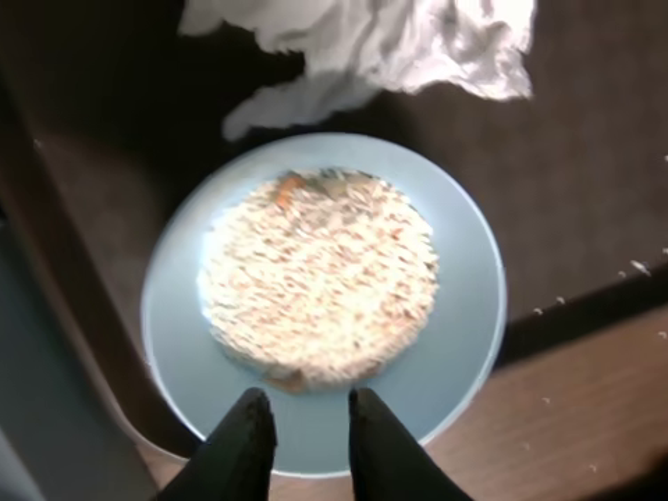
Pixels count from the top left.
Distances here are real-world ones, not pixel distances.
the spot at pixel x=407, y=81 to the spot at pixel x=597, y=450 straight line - 21.2 centimetres
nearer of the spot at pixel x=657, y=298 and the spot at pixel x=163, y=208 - the spot at pixel x=163, y=208
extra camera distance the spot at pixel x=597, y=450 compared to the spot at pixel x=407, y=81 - 6.6 centimetres
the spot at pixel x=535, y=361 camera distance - 22.2 centimetres
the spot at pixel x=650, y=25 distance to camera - 19.2 centimetres
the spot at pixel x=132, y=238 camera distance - 17.5 centimetres
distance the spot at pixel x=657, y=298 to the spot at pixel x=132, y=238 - 23.3 centimetres
